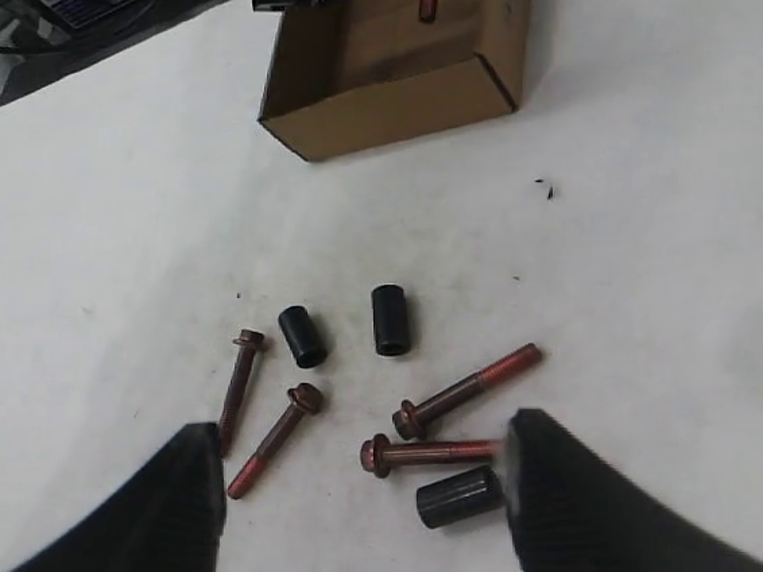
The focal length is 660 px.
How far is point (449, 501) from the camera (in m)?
0.275
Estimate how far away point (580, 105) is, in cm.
33.6
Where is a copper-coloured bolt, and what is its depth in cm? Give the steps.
Pixel: (380, 456)
Edge pixels: (360, 455), (495, 455)
Size in pixels = 495 - 360 = 135 px
Physical size ≈ 6.3 cm
Depth = focal length · physical size / size in pixels = 660 · 6.3 / 135 = 30.8 cm
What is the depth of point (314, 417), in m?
0.348
